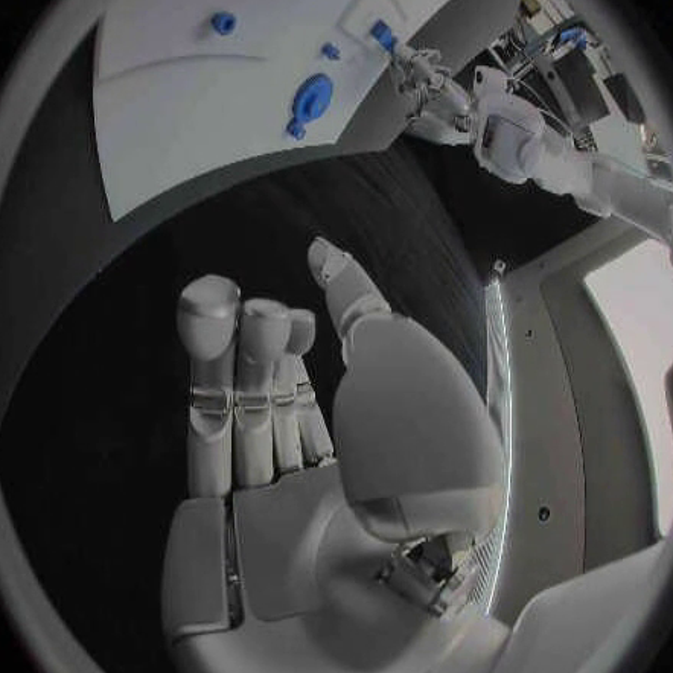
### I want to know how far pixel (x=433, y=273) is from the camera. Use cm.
Approx. 144.6cm.

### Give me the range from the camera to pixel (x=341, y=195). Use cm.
Approx. 102.2cm.

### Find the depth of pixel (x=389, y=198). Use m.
Approx. 1.339m.

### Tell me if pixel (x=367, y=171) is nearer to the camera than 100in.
Yes.

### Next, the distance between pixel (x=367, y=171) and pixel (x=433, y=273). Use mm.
Approx. 773mm.

